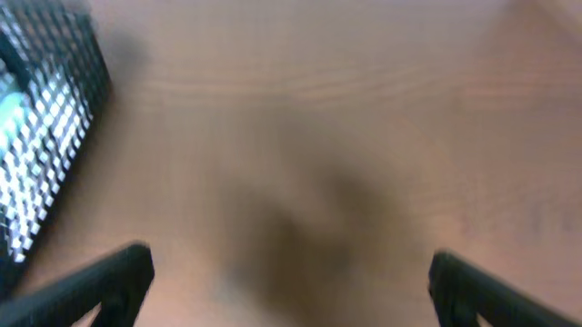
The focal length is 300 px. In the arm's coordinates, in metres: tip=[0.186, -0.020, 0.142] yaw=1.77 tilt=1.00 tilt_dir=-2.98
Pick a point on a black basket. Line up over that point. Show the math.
Black basket: at (64, 80)
Going straight down, the gripper lands at: (278, 316)
Offset right in the image ≈ -0.195 m
Offset up in the image ≈ 0.177 m
Image right, in the arm's axes = (cos(yaw), sin(yaw)) = (cos(1.77), sin(1.77)) = (-0.198, 0.980)
Image up, in the arm's axes = (-sin(yaw), cos(yaw)) = (-0.980, -0.198)
Move = offset right * image right + offset up * image up = -0.195 * (-0.198, 0.980) + 0.177 * (-0.980, -0.198) = (-0.135, -0.226) m
New position = tip + move = (0.186, -0.020) + (-0.135, -0.226) = (0.051, -0.246) m
Length of the move = sqrt((-0.135)^2 + (-0.226)^2) = 0.263 m
Lined up before moving (within 0.02 m)? 0.263 >= 0.02, so no
